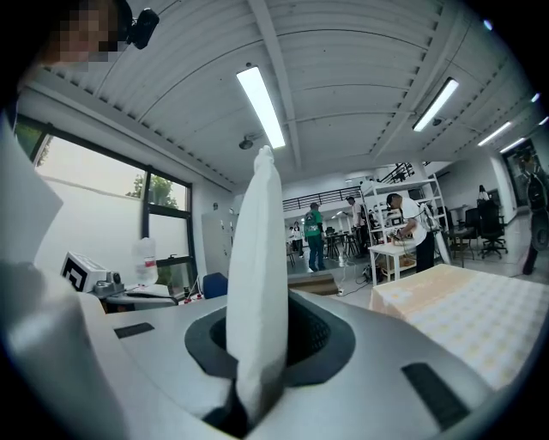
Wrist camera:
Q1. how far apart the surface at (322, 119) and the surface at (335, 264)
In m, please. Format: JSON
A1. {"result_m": 3.17}

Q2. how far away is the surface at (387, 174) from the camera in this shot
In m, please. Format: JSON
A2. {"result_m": 3.33}

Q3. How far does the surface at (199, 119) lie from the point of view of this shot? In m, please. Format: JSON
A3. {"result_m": 1.29}

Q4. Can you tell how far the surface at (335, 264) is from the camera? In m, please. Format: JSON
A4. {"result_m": 3.11}

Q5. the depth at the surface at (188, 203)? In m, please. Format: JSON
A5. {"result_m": 2.17}

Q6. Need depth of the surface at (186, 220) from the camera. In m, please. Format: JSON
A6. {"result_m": 2.11}

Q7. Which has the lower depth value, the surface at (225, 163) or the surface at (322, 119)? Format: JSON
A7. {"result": "surface at (322, 119)"}

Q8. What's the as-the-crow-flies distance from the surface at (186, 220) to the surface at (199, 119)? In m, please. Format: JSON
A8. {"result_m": 1.68}

